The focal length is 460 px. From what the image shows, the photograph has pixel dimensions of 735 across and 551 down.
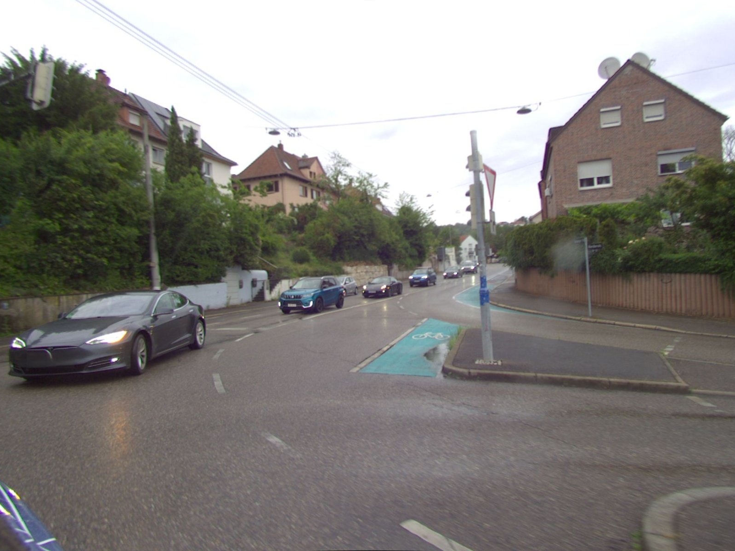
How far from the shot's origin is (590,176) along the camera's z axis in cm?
2710

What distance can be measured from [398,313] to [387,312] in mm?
716

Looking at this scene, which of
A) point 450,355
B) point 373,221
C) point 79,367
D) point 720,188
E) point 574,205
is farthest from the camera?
point 373,221

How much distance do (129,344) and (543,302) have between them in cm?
2226

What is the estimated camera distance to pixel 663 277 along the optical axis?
59.8 feet

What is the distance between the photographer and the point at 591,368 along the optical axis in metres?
8.48

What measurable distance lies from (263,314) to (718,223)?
22.3 metres

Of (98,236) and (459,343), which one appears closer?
(459,343)

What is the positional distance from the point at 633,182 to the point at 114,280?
27630 mm

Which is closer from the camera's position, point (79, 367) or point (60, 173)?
point (79, 367)

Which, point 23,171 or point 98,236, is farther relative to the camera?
point 98,236

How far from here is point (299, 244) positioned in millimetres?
43443

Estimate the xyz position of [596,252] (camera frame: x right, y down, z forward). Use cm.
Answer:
(855, -82, 1704)

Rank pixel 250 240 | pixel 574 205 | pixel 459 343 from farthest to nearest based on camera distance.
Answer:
pixel 250 240 > pixel 574 205 > pixel 459 343

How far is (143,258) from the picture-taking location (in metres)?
21.8

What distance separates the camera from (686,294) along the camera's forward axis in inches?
689

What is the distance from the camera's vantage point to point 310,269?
130ft

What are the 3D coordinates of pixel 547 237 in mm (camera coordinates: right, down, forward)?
(9295, -1914, 23494)

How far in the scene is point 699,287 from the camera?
1718 centimetres

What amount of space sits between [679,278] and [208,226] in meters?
21.7

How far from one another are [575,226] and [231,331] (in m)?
16.5

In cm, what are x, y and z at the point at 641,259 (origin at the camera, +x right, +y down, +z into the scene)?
(1140, -67, 1897)

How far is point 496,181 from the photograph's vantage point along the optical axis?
26.9ft
